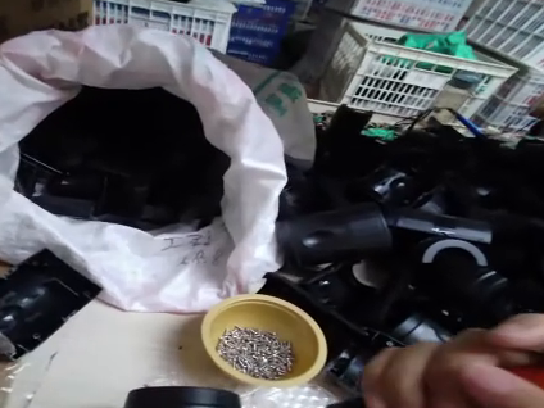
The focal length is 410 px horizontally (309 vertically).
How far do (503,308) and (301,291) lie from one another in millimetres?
191

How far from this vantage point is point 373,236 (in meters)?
0.425

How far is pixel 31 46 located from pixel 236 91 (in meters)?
0.175

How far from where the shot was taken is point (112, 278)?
0.376 metres

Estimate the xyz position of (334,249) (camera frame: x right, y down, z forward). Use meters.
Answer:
(0.061, 0.062, 0.425)

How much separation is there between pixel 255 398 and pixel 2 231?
296 mm

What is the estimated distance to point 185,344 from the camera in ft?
1.191

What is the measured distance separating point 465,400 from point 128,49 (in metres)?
0.361

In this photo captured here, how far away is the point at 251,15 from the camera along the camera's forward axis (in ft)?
9.548

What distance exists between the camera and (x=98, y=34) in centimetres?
32.5

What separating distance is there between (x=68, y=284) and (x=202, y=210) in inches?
7.39

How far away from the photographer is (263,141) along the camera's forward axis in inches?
15.01

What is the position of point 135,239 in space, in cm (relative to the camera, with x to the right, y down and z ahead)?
(-15.2, 5.3, 42.9)

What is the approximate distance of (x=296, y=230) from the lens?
1.431 feet

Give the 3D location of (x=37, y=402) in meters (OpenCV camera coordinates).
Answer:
(-0.179, 0.203, 0.278)

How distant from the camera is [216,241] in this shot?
47.2 cm

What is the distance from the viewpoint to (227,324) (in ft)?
1.257
